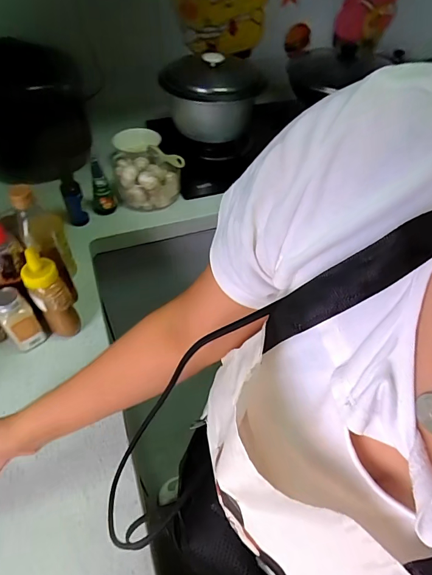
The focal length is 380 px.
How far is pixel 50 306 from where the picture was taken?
2.048 ft

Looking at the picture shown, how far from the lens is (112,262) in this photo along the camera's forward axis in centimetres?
98.0

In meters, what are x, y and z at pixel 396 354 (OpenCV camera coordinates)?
(0.095, 0.036, 0.202)

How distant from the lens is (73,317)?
676mm

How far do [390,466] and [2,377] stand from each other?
624 millimetres

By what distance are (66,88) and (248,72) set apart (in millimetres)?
632

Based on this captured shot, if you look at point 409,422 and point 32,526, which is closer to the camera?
point 409,422

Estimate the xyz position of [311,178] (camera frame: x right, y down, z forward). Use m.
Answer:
(0.054, -0.062, 0.217)

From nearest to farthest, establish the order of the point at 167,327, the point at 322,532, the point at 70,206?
1. the point at 322,532
2. the point at 167,327
3. the point at 70,206

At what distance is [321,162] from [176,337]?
0.244 metres

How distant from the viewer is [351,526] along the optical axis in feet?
0.669

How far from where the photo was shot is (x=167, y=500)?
40.6cm

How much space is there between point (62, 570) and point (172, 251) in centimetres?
72.4

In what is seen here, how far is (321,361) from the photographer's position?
23.7 cm

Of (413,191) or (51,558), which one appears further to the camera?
(51,558)

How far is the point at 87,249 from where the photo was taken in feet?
2.827

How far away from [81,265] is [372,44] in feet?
4.199

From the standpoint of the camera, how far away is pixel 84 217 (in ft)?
2.947

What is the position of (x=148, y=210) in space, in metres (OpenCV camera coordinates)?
(-0.166, -0.190, 0.940)

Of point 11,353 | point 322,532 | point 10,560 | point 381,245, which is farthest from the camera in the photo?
point 11,353

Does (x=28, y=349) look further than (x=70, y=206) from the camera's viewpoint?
No

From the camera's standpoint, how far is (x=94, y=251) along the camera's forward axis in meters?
0.873
